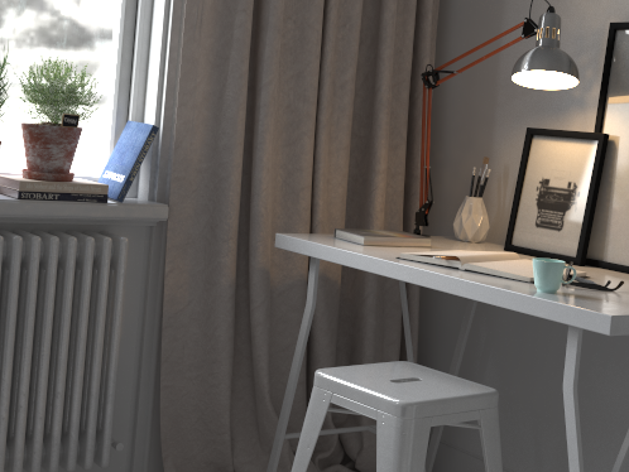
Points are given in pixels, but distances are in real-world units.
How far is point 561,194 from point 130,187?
1147mm

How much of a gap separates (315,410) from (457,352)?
0.85 meters

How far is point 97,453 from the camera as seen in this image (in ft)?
9.58

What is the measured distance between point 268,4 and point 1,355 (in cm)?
114

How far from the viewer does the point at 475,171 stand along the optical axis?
3.19 meters

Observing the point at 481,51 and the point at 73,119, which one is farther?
the point at 481,51

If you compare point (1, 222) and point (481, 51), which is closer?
point (1, 222)

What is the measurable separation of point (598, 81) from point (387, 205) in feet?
2.36

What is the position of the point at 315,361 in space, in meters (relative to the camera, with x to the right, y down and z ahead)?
(0.00, 0.35, 3.20)

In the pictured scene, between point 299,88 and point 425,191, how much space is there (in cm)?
46

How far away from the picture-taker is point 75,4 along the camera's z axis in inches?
116

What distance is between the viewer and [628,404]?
9.38 ft

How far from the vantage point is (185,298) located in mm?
3037

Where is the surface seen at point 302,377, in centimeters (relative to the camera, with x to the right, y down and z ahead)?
(-3, 40, 319)

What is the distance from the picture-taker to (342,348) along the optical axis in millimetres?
3333

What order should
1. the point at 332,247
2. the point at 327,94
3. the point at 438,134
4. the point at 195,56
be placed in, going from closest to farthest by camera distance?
the point at 332,247 → the point at 195,56 → the point at 327,94 → the point at 438,134

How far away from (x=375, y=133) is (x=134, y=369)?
947 mm

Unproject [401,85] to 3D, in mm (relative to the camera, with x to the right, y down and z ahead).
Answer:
(256, -446, 3300)

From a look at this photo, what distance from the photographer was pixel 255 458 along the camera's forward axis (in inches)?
124

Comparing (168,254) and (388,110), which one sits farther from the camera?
(388,110)

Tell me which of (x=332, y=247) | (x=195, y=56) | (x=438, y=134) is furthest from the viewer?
(x=438, y=134)

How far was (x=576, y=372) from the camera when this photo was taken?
7.12 ft

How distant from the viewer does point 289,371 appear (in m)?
3.16
